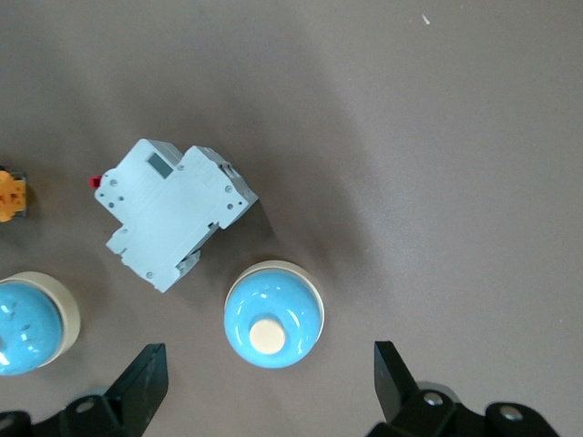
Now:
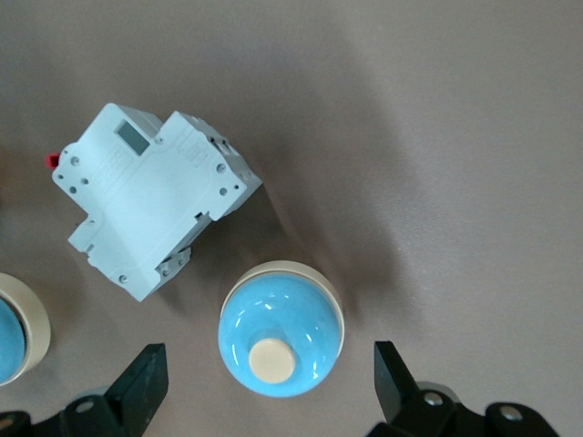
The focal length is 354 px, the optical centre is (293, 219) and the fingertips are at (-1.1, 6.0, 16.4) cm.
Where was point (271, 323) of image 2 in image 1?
[266, 309]
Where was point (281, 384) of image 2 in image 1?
[275, 357]
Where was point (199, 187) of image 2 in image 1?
[211, 203]
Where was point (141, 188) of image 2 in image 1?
[166, 203]
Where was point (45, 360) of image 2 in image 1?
[75, 346]
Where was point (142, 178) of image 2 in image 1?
[167, 196]
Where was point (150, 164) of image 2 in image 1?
[173, 185]
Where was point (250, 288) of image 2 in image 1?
[249, 282]
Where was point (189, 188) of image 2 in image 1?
[204, 204]
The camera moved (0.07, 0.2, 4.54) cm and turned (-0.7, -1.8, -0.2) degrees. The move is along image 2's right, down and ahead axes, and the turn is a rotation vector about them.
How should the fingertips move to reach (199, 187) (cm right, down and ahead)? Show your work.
Same point in image 1: (211, 203)
Lens distortion: small
Without the rotation = (211, 203) rotated by (0.7, 1.8, 0.2) degrees = (223, 199)
Shift in x = 223 − 199 = 24 px
Pixels from centre = 223 − 293 = -70 px
Depth = (focal length × move right − pixels from centre × move ahead) ÷ shift = (354 × 0.07 − (-70) × 4.54) ÷ 24 = (24.78 − (-317.8)) ÷ 24 = 342.58 ÷ 24 = 14.3 cm
Right of the camera = (x − centre x) × depth ÷ focal length = (199 − 293) × 14.3 ÷ 354 = -3.8 cm
Down from the camera = (y − centre y) × depth ÷ focal length = (187 − 219) × 14.3 ÷ 354 = -1.3 cm
Offset = (right, down, depth) − fingertips = (-3.8, -1.3, 14.3) − (-1.1, 6.0, 16.4) = (-2.7, -7.3, -2.1) cm
Between the fingers? no
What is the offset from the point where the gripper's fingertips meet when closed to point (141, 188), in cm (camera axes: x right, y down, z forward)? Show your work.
Same point in image 1: (166, 203)
Lens distortion: small
Without the rotation = (166, 203) rotated by (0.7, 1.8, 0.2) degrees = (178, 198)
Shift in x = 178 − 141 = 37 px
Pixels from centre = 178 − 293 = -115 px
Depth = (focal length × move right − pixels from centre × move ahead) ÷ shift = (354 × 0.07 − (-115) × 4.54) ÷ 37 = (24.78 − (-522.1)) ÷ 37 = 546.88 ÷ 37 = 14.8 cm
Right of the camera = (x − centre x) × depth ÷ focal length = (141 − 293) × 14.8 ÷ 354 = -6.4 cm
Down from the camera = (y − centre y) × depth ÷ focal length = (188 − 219) × 14.8 ÷ 354 = -1.3 cm
Offset = (right, down, depth) − fingertips = (-6.4, -1.3, 14.8) − (-1.1, 6.0, 16.4) = (-5.3, -7.3, -1.6) cm
Between the fingers? no
